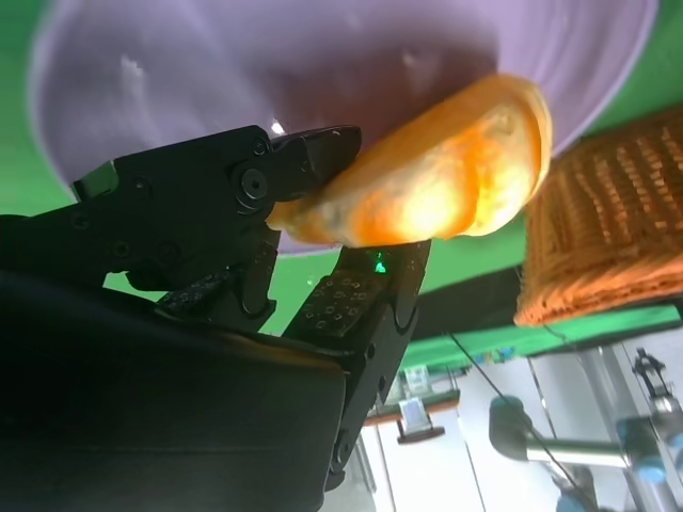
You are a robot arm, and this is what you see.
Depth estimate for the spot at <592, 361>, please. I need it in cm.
150.1 centimetres
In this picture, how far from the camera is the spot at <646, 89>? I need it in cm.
19.0 centimetres
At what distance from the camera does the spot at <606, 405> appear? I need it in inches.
55.1 inches
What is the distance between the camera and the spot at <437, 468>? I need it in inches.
68.6 inches
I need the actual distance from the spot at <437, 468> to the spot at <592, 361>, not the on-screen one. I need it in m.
0.771 metres
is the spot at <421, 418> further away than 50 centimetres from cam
yes
